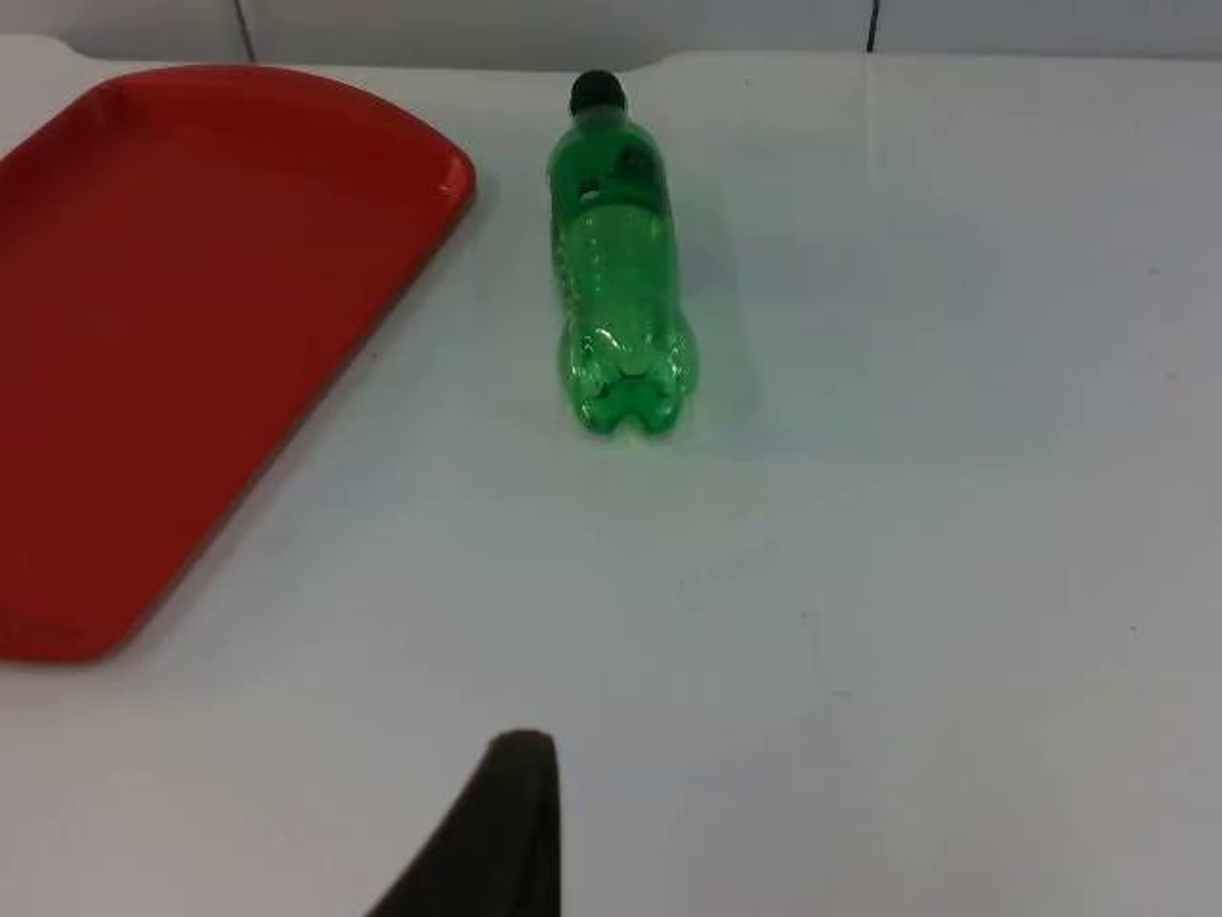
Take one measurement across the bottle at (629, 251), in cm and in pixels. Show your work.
Real size ≈ 5.5 cm
Edges: (554, 257), (674, 248)
Size in pixels = sqrt((674 - 554)^2 + (257 - 248)^2) = 120 px
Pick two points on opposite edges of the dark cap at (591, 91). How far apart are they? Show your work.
Real size ≈ 2.8 cm
Edges: (571, 95), (622, 87)
Size in pixels = sqrt((622 - 571)^2 + (95 - 87)^2) = 52 px
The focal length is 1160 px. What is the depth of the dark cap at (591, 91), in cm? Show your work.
Depth = focal length * real size / size in pixels = 1160 * 2.8 / 52 = 62.5 cm
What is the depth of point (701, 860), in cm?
38.8
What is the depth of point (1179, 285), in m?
0.56
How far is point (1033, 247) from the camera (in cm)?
58.5
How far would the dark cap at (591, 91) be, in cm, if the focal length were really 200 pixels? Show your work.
Depth = focal length * real size / size in pixels = 200 * 2.8 / 52 = 10.8 cm
